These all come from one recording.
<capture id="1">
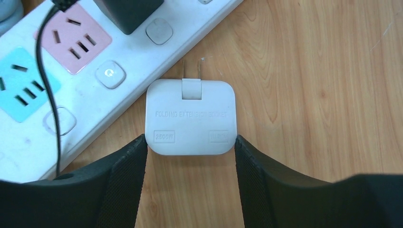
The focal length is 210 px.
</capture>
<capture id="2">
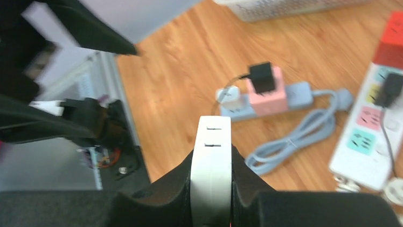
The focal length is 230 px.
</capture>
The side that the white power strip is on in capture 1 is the left.
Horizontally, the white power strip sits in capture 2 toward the right.
